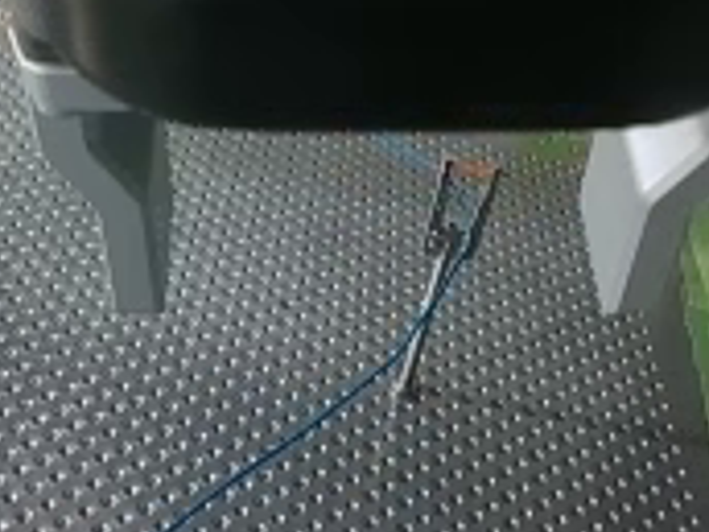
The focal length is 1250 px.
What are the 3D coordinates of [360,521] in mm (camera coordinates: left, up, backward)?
(-3, -139, -685)

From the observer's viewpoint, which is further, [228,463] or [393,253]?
[393,253]

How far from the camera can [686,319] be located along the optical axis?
91.6 centimetres

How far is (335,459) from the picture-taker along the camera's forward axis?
0.719 meters

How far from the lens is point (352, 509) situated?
69.1 cm

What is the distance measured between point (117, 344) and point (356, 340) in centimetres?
15.6

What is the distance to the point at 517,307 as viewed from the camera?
88.4 centimetres

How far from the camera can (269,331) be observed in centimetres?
80.1

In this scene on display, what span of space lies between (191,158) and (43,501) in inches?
14.53

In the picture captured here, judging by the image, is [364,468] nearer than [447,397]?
Yes

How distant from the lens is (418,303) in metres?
0.861

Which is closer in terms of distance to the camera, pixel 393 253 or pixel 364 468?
pixel 364 468

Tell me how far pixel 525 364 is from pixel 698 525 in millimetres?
150

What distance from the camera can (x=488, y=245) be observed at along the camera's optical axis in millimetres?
939

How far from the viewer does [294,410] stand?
0.746m

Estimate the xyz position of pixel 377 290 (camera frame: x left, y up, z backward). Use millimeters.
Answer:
(-15, -17, -863)

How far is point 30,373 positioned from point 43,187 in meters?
0.197
